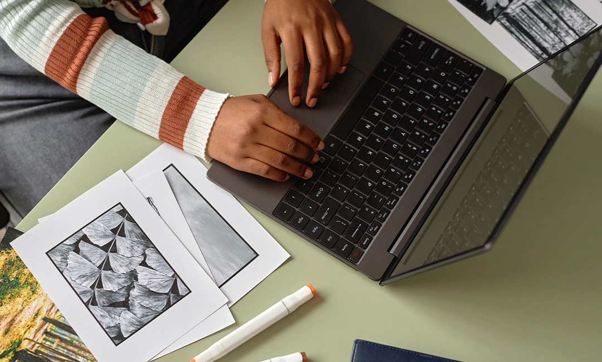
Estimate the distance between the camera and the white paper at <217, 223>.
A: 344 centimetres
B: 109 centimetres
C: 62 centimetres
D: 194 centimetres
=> C
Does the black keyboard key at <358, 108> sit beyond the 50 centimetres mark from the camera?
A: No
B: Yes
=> B
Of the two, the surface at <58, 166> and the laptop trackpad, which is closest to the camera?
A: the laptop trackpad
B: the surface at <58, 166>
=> A
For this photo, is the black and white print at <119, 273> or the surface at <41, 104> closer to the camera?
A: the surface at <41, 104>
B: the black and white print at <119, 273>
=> B
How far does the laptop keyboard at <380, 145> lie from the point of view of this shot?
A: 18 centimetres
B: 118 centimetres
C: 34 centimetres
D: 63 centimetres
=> D
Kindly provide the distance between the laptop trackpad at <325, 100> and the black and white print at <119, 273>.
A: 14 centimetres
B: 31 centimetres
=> B
